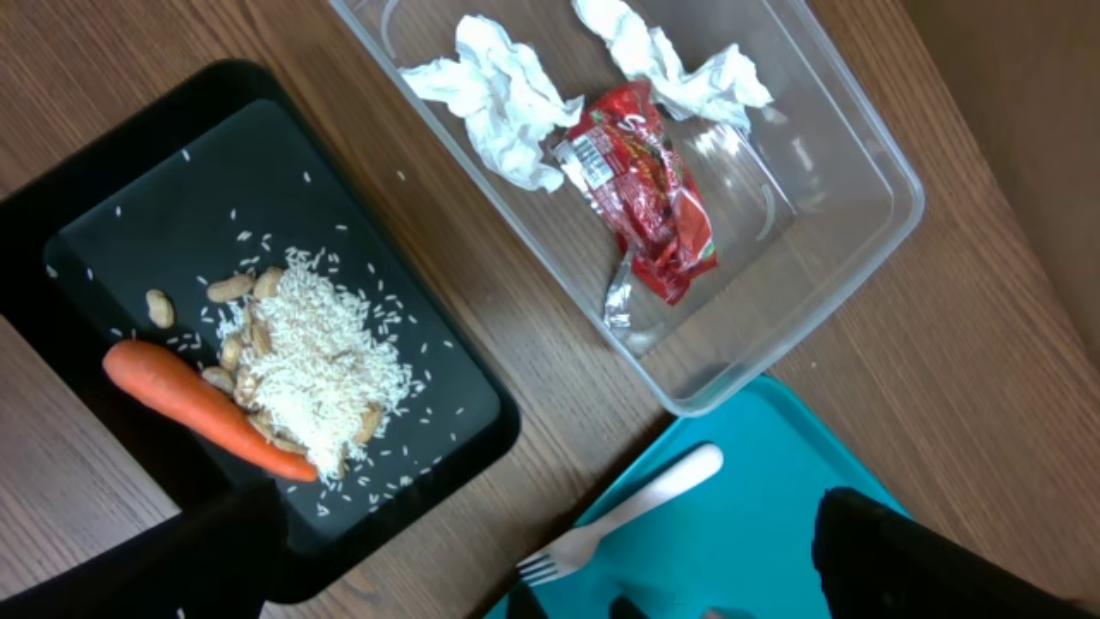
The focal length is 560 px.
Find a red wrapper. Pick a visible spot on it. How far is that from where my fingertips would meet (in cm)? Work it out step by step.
Where the fingertips would meet: pixel (548, 508), depth ~ 9.5 cm
Red wrapper: pixel (616, 155), depth ~ 34.7 cm
Forward = object depth - fingertip depth = 34.7 - 9.5 = 25.2 cm
Right of the fingertips ~ 4.0 cm
Down from the fingertips ~ -13.0 cm
Distance = sqrt(forward**2 + right**2 + down**2) = sqrt(25.2**2 + 4.0**2 + (-13.0)**2) = 28.6 cm
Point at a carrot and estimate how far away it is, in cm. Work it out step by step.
Location: (150, 372)
Edges: (112, 348), (311, 481)
Apparent size = sqrt((311 - 112)**2 + (481 - 348)**2) = 239 px
Real size ~ 13.3 cm
Depth = focal length * real size / apparent size = 560 * 13.3 / 239 = 31.2 cm
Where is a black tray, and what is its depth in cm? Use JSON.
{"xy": [212, 169], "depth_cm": 33.0}
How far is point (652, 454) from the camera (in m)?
0.387
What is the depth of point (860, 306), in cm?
41.0
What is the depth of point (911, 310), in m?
0.417
